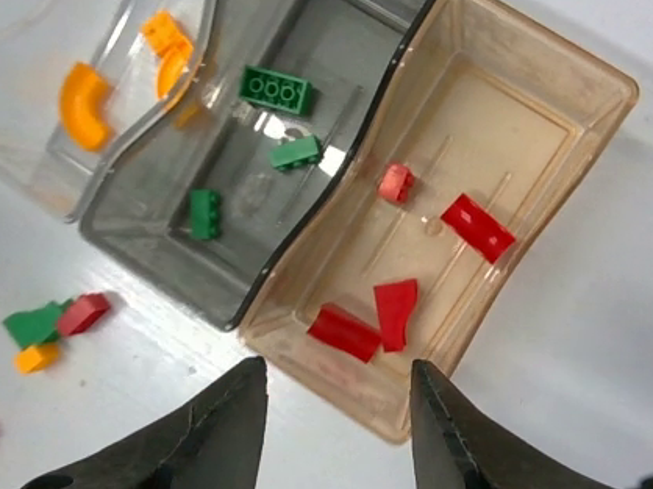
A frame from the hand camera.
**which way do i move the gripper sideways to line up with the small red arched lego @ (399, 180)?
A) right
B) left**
A)

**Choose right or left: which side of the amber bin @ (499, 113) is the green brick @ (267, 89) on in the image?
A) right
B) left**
B)

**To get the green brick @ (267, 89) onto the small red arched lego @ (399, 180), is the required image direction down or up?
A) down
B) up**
A)

